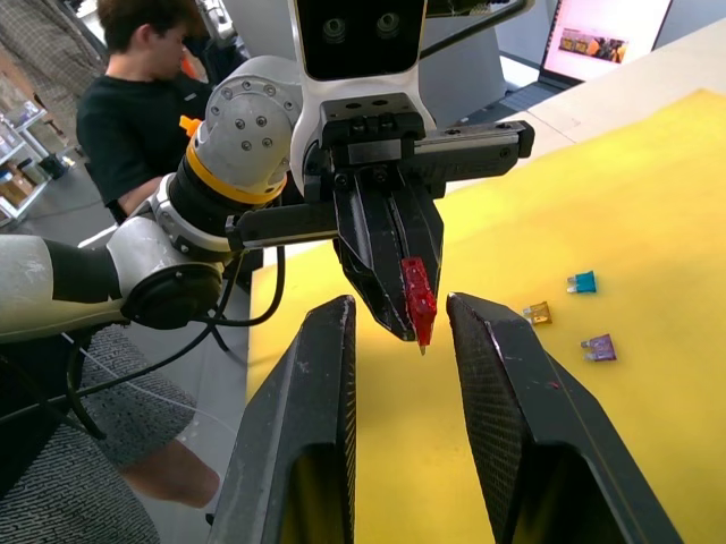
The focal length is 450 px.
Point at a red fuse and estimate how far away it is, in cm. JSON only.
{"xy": [418, 299], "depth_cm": 10.7}
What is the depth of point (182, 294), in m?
0.29
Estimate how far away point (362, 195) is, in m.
0.15
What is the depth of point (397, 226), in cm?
13.4
